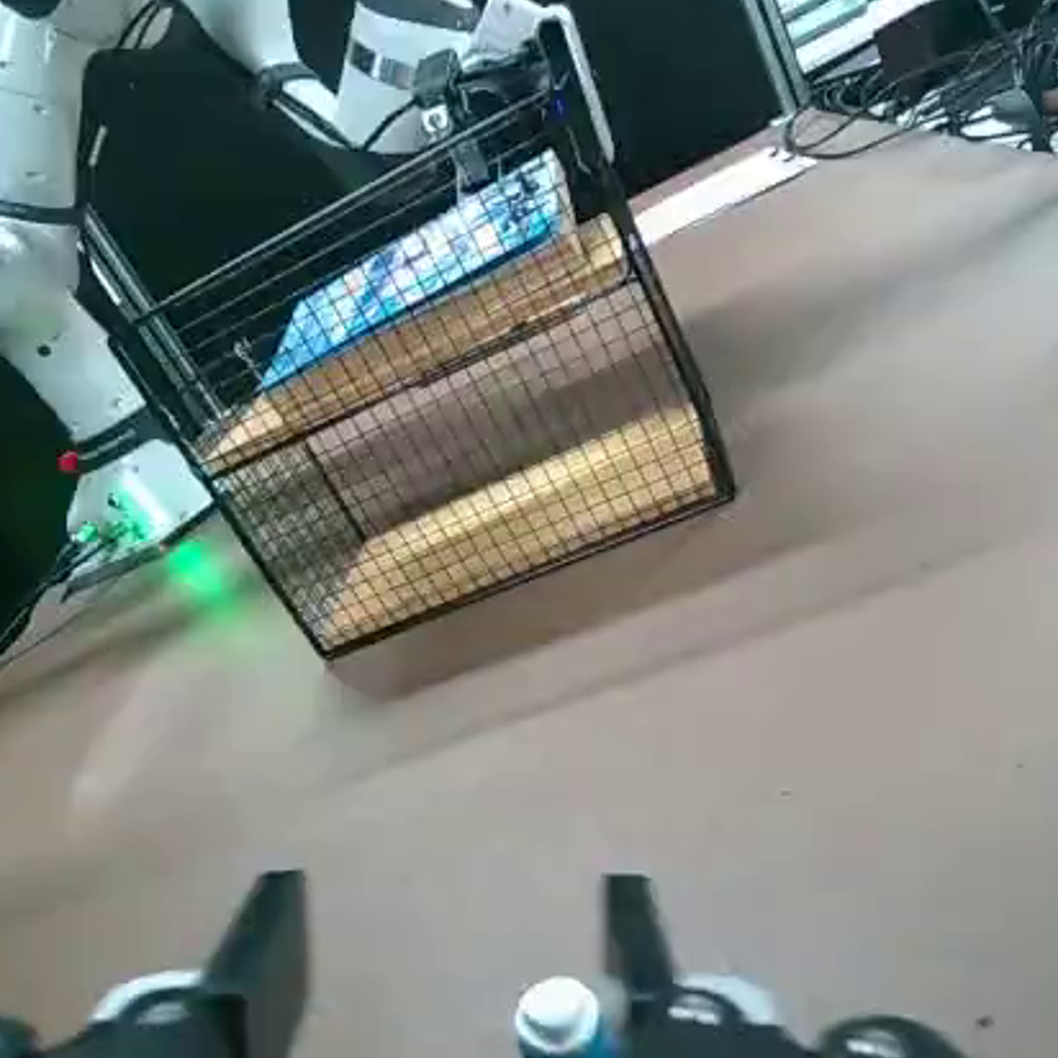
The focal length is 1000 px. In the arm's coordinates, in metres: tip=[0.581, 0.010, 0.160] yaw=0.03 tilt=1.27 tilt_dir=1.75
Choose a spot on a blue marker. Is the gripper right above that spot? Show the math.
Blue marker: at (561, 1046)
Where the gripper would land: (542, 1032)
Offset right in the picture ≈ 0.003 m
Offset up in the picture ≈ -0.003 m
Picture right, in the arm's axes = (cos(yaw), sin(yaw)) = (cos(0.03), sin(0.03)) = (1.000, 0.030)
Picture up, in the arm's axes = (-sin(yaw), cos(yaw)) = (-0.030, 1.000)
Move = offset right × picture right + offset up × picture up = 0.003 × (1.000, 0.030) + (-0.003) × (-0.030, 1.000) = (0.003, -0.003) m
Target = tip + move = (0.581, 0.010) + (0.003, -0.003) = (0.584, 0.007) m
Length of the move = √(0.003² + (-0.003)²) = 0.004 m
Lined up (within 0.02 m)? 0.004 < 0.02, so yes
